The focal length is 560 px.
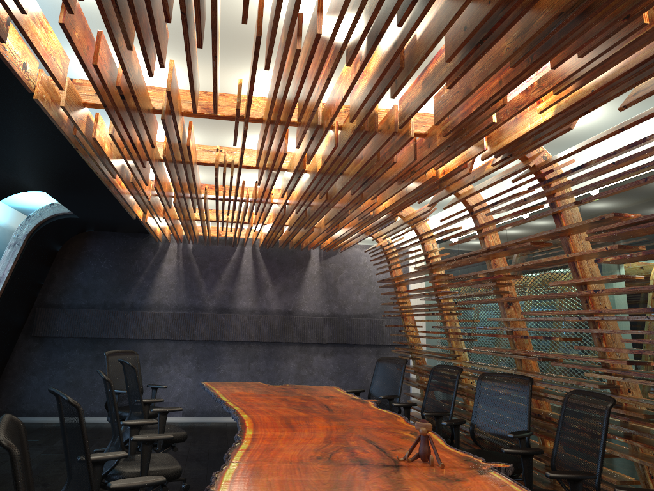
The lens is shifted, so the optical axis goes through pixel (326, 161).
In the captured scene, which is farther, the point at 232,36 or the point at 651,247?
the point at 651,247

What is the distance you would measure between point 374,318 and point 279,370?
6.34 ft

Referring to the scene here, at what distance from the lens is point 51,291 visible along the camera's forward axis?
9410 mm

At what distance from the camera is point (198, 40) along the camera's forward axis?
269 centimetres

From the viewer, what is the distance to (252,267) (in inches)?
398

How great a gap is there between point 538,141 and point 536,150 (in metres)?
0.66

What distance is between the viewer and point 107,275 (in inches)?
379

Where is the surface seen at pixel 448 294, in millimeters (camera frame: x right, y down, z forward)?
(1485, 1621, 6835)

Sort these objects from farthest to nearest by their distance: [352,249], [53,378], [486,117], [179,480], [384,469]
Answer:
1. [352,249]
2. [53,378]
3. [179,480]
4. [486,117]
5. [384,469]

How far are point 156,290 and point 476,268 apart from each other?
540 cm

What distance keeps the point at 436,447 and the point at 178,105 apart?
2.97m

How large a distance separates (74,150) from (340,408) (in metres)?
3.53

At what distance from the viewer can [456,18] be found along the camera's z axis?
2.45 metres

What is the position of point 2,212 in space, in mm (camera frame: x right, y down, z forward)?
(-5890, 929, 10179)

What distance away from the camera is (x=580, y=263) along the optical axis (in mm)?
4393

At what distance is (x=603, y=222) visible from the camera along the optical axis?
3.85m

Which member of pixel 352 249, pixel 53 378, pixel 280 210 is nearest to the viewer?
pixel 280 210

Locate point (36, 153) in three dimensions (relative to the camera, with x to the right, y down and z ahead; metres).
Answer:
(-2.65, -0.08, 5.10)

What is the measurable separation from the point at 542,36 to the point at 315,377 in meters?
8.50

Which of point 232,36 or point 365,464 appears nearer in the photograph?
point 365,464

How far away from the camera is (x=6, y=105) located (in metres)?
3.96

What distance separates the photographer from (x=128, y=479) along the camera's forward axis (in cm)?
290

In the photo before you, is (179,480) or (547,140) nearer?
(547,140)
